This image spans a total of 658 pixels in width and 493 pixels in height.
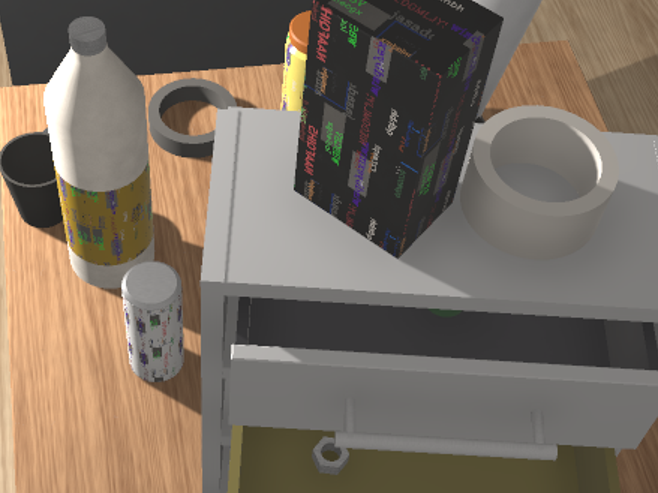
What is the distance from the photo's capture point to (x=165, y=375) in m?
1.090

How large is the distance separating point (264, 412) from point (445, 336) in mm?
161

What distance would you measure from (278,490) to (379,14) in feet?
1.345

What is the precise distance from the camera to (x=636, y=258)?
79.8cm

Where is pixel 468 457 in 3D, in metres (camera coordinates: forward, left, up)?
(0.937, -0.114, -0.173)

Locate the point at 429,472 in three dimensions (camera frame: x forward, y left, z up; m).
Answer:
(0.926, -0.081, -0.183)

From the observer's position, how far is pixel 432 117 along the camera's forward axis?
671 millimetres

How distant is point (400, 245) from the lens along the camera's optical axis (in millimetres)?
766

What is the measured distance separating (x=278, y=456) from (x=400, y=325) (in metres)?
0.153

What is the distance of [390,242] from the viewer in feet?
2.532

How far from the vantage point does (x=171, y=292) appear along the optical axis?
100.3cm

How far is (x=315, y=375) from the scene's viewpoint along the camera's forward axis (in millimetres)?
756

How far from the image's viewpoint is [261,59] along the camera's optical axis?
1.770 metres

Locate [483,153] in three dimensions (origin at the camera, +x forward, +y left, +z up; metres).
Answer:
(0.779, -0.104, 0.063)

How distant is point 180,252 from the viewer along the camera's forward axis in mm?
1196
